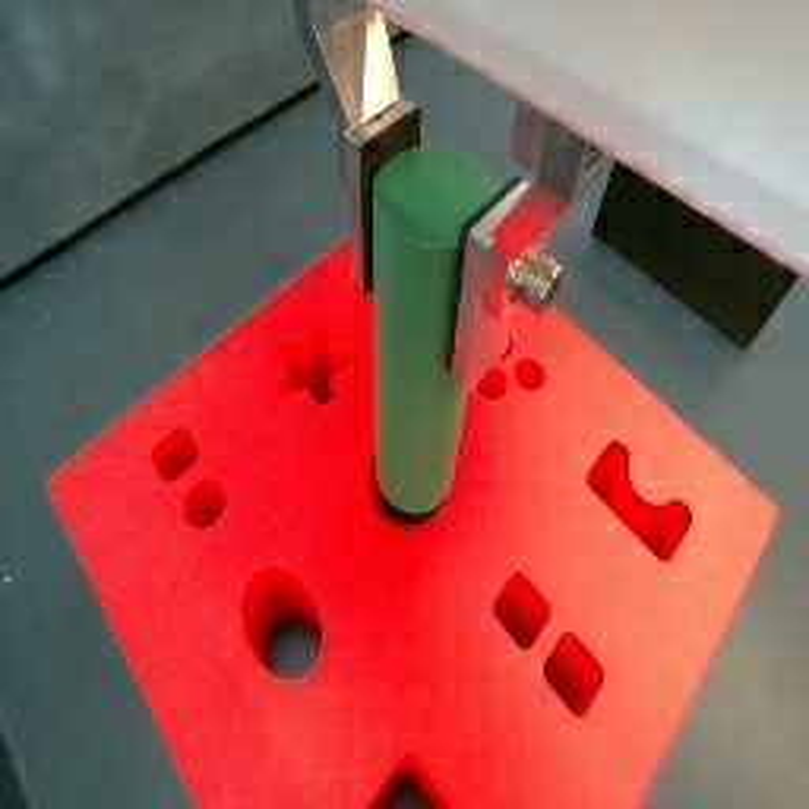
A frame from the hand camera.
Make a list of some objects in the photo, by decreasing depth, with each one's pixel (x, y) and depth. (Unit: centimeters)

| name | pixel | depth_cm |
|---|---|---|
| black block | [706, 267] | 31.2 |
| red board with holes | [545, 636] | 18.8 |

